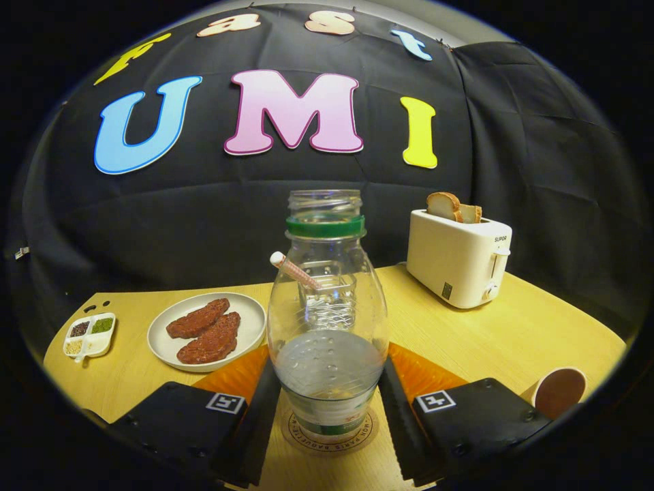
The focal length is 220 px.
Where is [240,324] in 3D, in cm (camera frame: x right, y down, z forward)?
(-13.9, 14.3, 31.5)

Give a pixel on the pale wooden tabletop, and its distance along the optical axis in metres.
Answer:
(504,341), 0.225 metres

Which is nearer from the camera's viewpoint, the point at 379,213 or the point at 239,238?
the point at 239,238

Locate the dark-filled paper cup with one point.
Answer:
(558, 392)

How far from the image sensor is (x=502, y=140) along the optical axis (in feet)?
2.145

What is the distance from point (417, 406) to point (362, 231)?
0.088 m

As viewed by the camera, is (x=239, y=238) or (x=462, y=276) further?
(x=239, y=238)

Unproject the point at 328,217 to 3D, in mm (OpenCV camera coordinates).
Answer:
(0, -12, 86)

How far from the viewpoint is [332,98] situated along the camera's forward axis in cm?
48.7

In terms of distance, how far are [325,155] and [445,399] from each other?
0.574 meters

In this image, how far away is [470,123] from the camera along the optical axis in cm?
72.2

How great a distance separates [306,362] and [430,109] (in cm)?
92.2

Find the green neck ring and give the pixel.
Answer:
[326, 228]

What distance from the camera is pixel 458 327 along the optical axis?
0.930ft

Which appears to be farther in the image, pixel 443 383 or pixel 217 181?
pixel 217 181

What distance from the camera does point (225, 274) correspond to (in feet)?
1.640

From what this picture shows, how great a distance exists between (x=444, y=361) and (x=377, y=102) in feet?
2.450

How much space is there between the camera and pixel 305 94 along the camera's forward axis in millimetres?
460

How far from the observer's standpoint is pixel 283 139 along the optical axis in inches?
18.65

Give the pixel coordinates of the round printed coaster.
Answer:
[330,446]

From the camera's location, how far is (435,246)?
1.224ft
